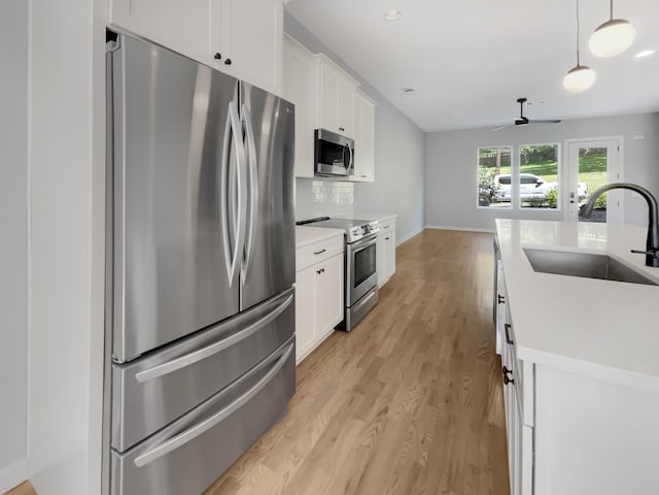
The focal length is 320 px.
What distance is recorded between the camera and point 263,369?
156 cm

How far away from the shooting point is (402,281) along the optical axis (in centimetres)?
447

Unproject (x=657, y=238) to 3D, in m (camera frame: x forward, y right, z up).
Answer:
(1.29, 1.30, 0.03)

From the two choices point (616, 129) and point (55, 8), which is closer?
point (55, 8)

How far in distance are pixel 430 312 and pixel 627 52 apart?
13.9 feet

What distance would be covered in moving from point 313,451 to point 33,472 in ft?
3.87

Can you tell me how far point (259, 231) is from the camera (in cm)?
148

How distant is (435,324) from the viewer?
10.00 feet

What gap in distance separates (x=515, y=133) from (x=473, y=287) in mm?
6457

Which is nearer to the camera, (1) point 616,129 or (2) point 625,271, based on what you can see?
(2) point 625,271

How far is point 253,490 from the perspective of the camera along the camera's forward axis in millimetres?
1362

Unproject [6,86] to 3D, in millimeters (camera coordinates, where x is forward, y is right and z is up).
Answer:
(1235, -1229, 614)

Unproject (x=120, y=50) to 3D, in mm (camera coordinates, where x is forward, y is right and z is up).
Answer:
(961, -618, 584)

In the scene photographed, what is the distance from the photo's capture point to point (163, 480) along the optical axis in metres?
1.14

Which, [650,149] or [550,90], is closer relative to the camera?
[550,90]

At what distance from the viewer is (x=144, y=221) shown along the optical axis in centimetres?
103

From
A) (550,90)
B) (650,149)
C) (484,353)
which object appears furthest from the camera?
(650,149)

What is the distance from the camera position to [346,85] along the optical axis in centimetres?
347

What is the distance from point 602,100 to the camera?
20.5ft

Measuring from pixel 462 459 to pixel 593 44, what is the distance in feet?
9.00

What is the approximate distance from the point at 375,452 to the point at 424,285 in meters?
2.96

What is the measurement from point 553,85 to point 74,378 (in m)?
6.96

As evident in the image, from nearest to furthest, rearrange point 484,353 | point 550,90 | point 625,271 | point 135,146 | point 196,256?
1. point 135,146
2. point 196,256
3. point 625,271
4. point 484,353
5. point 550,90
